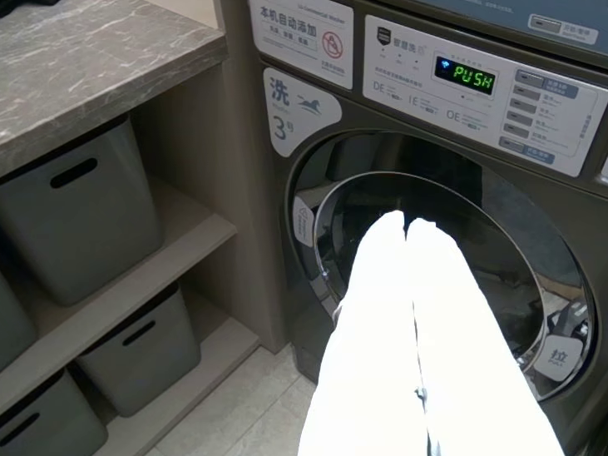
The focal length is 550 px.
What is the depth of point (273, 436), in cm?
129.2
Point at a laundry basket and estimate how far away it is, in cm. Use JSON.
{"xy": [72, 210], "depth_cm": 84.7}
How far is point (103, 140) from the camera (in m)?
0.83
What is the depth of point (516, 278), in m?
0.75
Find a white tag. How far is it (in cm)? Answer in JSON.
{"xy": [301, 23], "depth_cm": 67.1}
